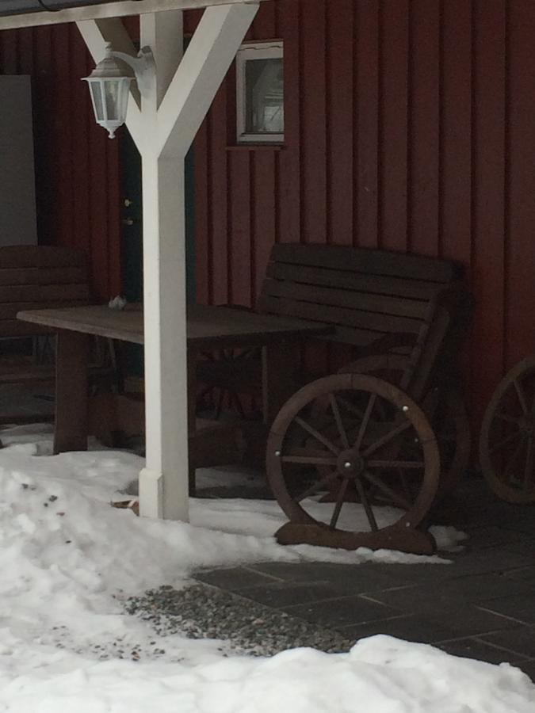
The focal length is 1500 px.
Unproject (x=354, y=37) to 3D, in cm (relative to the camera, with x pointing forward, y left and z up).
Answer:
(873, -51, 186)

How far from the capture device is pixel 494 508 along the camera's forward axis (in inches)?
299

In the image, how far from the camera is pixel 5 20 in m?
6.22

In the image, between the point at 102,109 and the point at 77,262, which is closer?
the point at 102,109

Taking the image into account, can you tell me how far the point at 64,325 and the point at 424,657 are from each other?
13.8ft

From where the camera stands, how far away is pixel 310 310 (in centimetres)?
858

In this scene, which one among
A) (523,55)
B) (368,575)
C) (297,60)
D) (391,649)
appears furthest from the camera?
(297,60)

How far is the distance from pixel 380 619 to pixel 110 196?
19.8 ft

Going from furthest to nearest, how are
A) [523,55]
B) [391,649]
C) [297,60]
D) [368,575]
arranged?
1. [297,60]
2. [523,55]
3. [368,575]
4. [391,649]

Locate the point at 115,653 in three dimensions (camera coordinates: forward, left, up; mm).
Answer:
(5293, 538, -1049)

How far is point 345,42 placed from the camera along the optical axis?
8789mm

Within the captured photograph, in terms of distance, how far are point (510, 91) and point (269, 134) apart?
2219 mm

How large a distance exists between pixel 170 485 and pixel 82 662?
1.80 meters

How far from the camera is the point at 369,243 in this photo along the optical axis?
28.5ft

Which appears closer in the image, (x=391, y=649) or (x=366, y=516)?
(x=391, y=649)

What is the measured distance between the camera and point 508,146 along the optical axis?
25.8 ft

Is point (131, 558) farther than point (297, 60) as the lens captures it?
No

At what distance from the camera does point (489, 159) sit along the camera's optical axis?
7965 millimetres

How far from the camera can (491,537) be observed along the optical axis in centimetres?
698

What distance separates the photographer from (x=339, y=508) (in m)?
6.59

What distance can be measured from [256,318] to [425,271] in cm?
96

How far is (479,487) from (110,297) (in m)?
4.04

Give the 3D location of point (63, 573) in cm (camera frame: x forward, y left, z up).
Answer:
(610, 83, -88)
